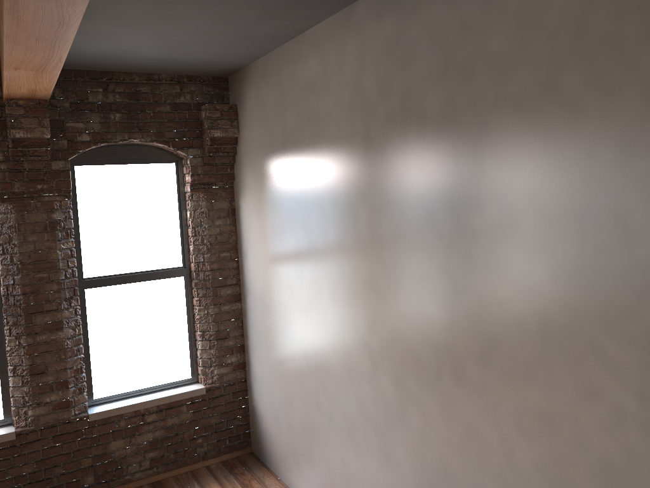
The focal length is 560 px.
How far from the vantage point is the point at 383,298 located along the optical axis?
3.15 meters

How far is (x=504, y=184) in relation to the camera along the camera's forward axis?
2330mm

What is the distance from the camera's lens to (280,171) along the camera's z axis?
4184mm

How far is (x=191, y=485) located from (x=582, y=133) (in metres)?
4.12

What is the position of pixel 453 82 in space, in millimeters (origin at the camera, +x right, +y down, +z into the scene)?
(581, -610, 2542)

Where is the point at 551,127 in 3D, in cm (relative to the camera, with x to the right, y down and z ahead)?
(85, -34, 211)

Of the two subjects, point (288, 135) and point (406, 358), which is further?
point (288, 135)

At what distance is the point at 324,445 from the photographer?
390 centimetres

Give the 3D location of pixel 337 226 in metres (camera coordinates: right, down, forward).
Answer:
(0.08, 0.05, 3.53)

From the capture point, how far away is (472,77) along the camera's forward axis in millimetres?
2439

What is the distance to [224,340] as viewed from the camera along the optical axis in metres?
5.02

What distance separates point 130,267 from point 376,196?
2621mm

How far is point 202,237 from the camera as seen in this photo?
4.94 meters

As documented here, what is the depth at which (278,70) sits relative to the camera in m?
4.08

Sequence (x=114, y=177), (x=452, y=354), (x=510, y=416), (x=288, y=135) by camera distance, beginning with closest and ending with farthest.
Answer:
(x=510, y=416), (x=452, y=354), (x=288, y=135), (x=114, y=177)

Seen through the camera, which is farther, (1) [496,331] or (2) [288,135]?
(2) [288,135]

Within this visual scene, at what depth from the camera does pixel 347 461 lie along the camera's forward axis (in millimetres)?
3642

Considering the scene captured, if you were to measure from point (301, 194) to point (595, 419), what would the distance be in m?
2.37

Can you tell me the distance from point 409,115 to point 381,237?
27.3 inches

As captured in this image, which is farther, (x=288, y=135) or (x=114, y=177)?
(x=114, y=177)

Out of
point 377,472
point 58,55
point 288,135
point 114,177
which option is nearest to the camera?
point 58,55

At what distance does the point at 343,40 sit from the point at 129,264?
2726 millimetres

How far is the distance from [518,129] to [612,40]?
0.47 metres
